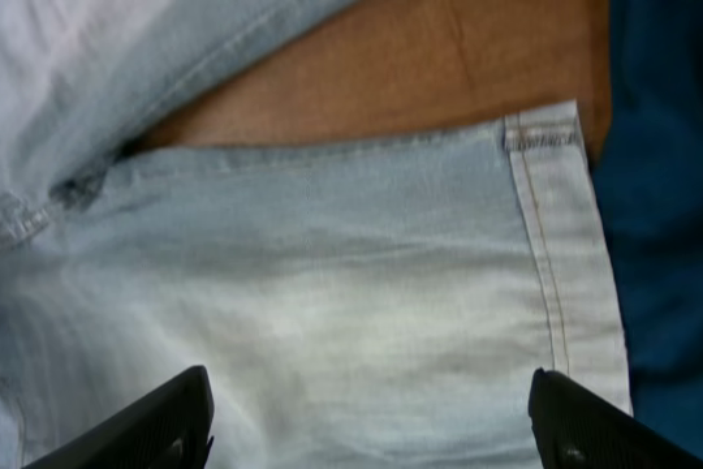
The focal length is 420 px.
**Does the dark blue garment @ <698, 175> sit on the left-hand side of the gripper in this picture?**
no

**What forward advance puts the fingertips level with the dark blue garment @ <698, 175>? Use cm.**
about 11.5 cm

